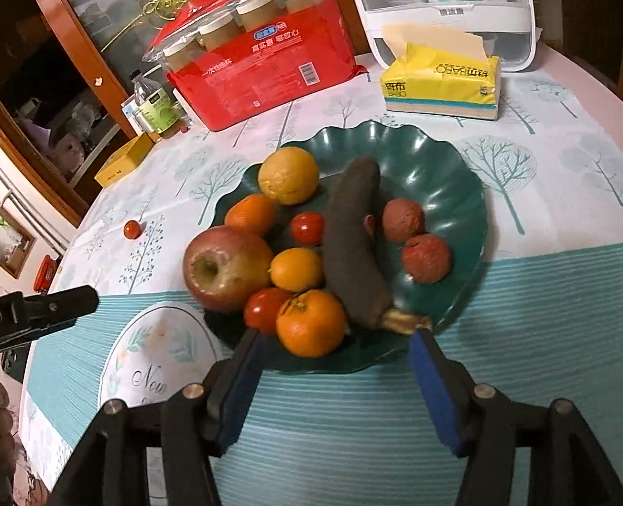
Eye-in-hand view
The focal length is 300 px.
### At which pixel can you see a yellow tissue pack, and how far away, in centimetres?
(442, 81), 24.8 centimeters

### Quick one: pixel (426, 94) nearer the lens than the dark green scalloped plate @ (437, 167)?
no

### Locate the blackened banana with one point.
(354, 244)

